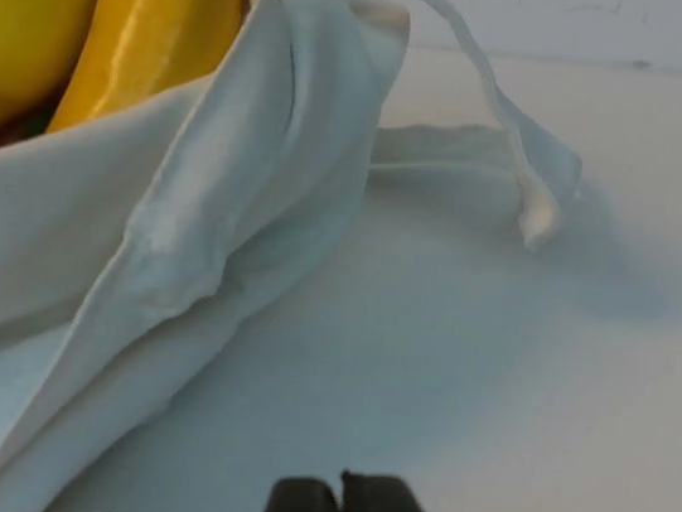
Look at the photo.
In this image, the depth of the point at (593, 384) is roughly 0.388 meters.
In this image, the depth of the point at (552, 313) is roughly 0.417 meters.
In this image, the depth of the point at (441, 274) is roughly 0.427 meters.
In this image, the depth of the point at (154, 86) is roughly 0.287 meters.
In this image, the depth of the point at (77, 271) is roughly 0.267 meters.
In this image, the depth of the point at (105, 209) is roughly 0.263 meters.
